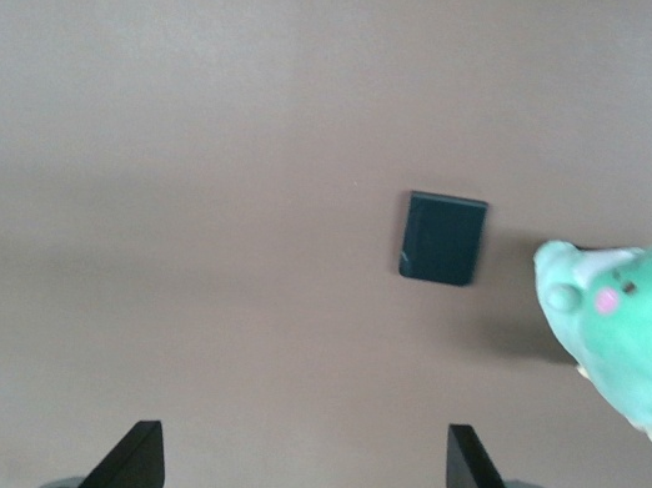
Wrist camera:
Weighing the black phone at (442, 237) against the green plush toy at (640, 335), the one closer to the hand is the green plush toy.
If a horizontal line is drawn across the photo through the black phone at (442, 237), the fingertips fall below it.
